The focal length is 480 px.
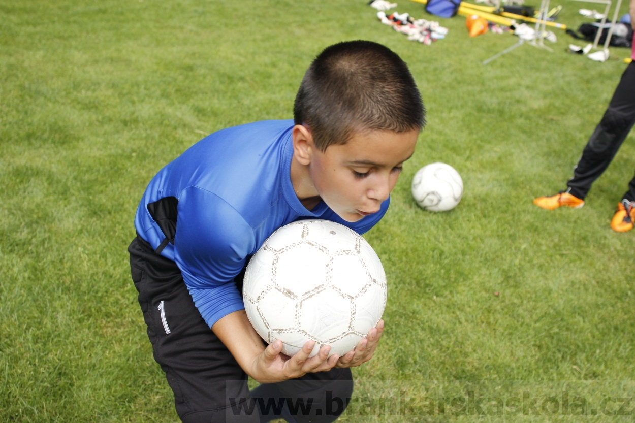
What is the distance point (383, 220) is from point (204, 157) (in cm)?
248

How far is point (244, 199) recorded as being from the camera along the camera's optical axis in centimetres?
182

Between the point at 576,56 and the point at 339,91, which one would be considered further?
the point at 576,56

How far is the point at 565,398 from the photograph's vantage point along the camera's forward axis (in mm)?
2930

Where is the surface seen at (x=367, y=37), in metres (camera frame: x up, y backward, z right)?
(3.34, -9.22, 0.96)

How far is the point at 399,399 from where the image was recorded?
2.85m

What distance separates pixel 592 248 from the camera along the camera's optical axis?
4238 millimetres

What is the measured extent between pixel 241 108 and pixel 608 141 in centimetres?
398

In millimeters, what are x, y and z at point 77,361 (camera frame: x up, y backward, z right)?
(-870, -2777, -1388)

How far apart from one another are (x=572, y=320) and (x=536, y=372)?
651mm

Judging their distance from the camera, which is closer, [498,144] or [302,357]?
[302,357]

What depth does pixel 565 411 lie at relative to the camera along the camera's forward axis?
112 inches

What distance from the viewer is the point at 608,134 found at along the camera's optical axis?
4566mm

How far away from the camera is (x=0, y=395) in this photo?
254cm

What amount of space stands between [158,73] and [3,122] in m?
2.17

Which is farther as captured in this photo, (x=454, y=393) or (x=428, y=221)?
(x=428, y=221)

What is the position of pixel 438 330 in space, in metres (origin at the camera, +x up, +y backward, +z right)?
(-0.81, -3.27, 0.83)

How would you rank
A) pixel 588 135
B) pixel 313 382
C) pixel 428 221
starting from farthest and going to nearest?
pixel 588 135, pixel 428 221, pixel 313 382

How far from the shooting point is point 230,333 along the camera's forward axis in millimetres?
2039

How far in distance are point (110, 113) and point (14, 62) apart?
7.06 feet

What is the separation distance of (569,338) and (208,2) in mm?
9733

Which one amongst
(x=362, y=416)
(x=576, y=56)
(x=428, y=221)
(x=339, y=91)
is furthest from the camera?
(x=576, y=56)

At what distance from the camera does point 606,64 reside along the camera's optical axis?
929cm
